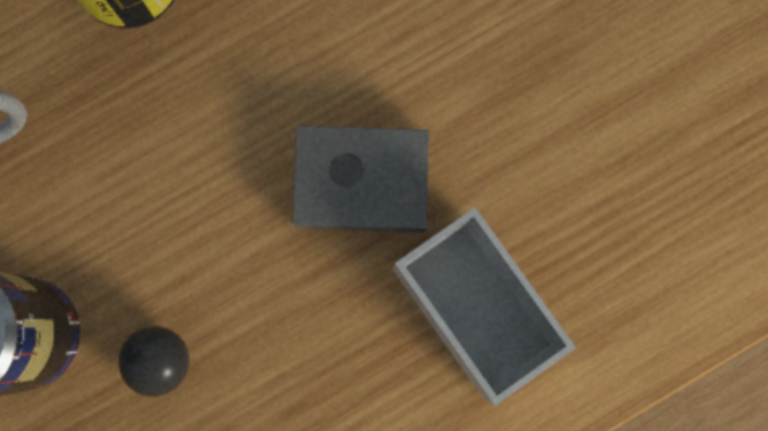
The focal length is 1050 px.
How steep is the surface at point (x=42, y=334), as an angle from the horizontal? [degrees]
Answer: 90 degrees
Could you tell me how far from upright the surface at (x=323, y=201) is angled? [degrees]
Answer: 90 degrees
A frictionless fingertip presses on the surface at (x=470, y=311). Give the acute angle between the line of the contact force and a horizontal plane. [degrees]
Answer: 90 degrees
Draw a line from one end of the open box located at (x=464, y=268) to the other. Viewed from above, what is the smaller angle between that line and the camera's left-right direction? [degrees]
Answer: 55 degrees
